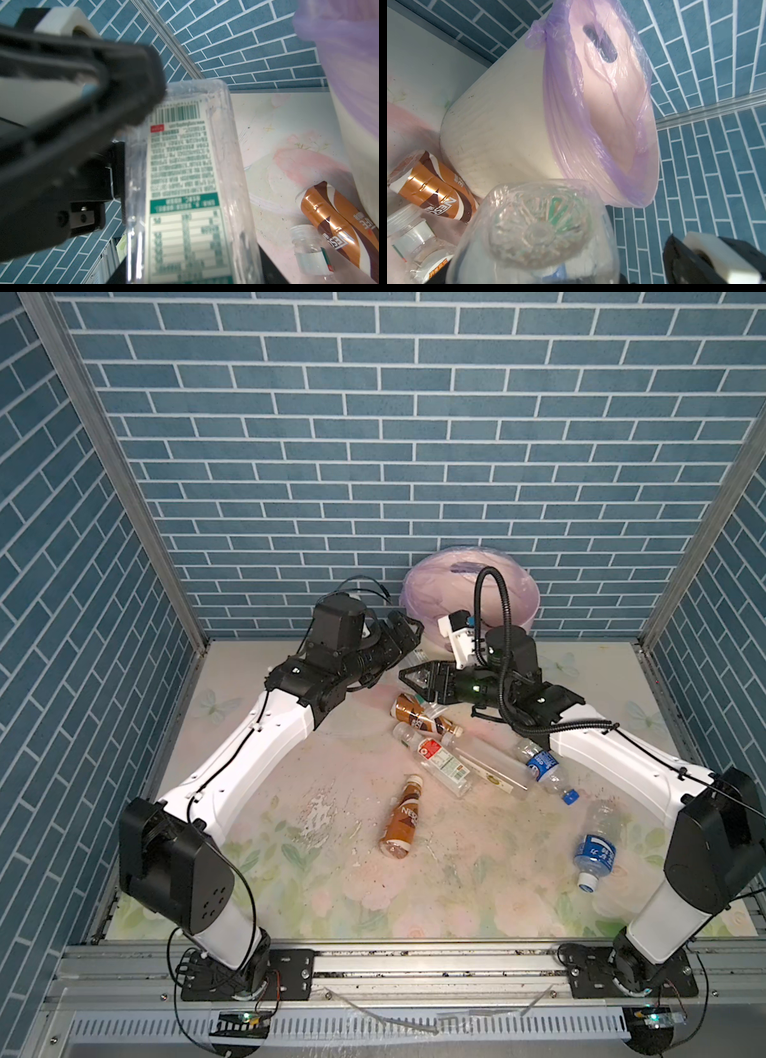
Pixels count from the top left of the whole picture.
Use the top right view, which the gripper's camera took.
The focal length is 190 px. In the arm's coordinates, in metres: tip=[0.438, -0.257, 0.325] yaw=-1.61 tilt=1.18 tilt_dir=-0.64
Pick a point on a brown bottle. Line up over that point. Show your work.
Brown bottle: at (434, 191)
Where the gripper would land: (389, 234)
Offset right in the image ≈ 0.026 m
Offset up in the image ≈ 0.049 m
Image right, in the arm's axes = (cos(yaw), sin(yaw)) = (cos(-1.61), sin(-1.61)) = (-0.039, -0.999)
Image up, in the arm's axes = (-sin(yaw), cos(yaw)) = (0.999, -0.039)
Move = offset right × image right + offset up × image up = 0.026 × (-0.039, -0.999) + 0.049 × (0.999, -0.039) = (0.048, -0.028) m
New position = tip + move = (0.438, -0.257) + (0.048, -0.028) = (0.486, -0.285) m
Distance to move = √(0.048² + (-0.028)²) = 0.056 m
Lined up before moving (within 0.02 m)? 0.056 ≥ 0.02, so no
